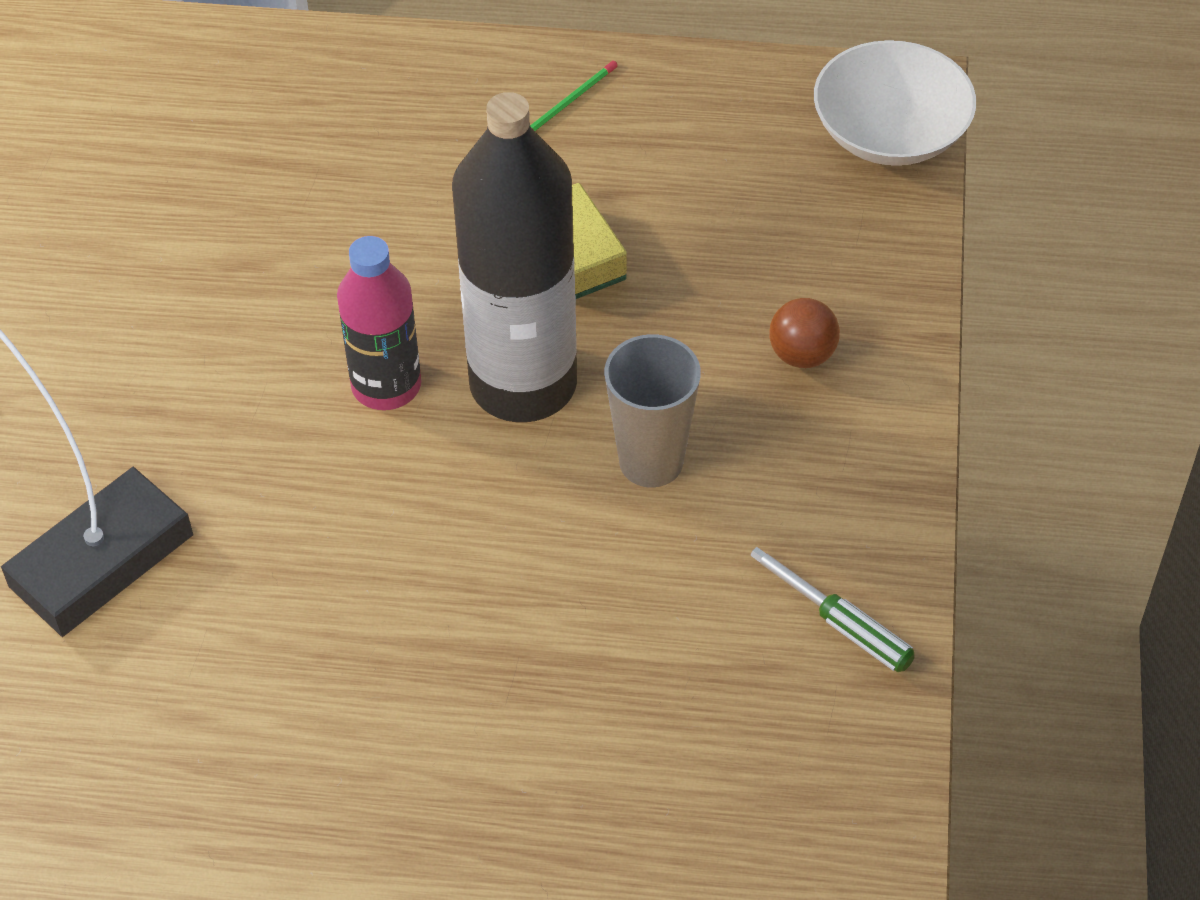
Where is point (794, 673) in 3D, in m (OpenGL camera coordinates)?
(0.144, -0.166, -1.749)

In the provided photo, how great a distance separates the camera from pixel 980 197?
328.4cm

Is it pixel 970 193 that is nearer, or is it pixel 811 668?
pixel 811 668

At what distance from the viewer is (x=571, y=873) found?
1.65 m

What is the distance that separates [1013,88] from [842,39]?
0.858ft

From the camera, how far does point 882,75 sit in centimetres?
208.9

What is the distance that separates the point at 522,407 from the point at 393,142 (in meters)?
0.33

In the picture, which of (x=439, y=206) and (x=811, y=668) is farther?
(x=439, y=206)

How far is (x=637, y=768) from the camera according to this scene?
170.3cm

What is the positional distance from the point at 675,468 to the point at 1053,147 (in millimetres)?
1669

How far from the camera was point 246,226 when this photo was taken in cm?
201.5

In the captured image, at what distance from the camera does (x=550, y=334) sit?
1.81 metres

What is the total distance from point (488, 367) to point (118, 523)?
1.009ft

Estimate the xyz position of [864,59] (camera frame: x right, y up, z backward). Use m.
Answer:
(0.233, 0.344, -2.082)

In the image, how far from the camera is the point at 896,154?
6.555ft

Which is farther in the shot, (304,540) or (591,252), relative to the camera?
(591,252)

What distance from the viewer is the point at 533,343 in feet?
5.94

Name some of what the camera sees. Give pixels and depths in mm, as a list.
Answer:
- ball (804, 333): 1875 mm
- pencil (574, 95): 2094 mm
